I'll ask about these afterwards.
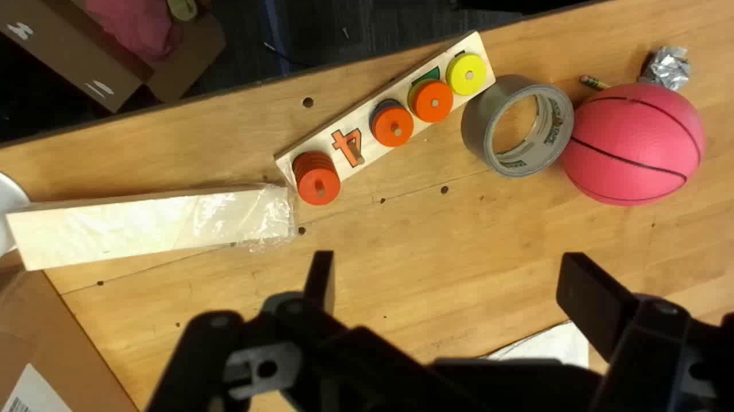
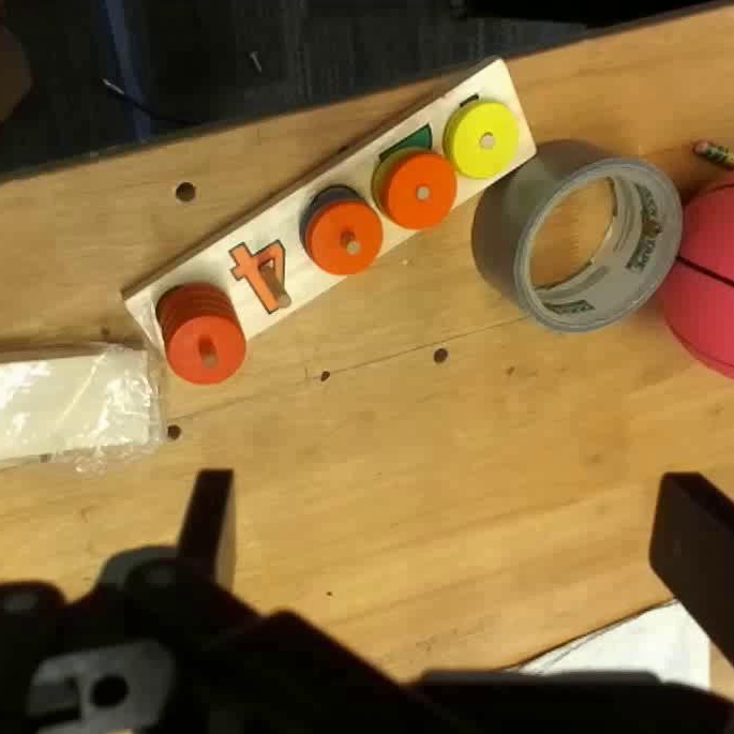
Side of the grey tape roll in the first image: right.
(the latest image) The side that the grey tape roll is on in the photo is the right.
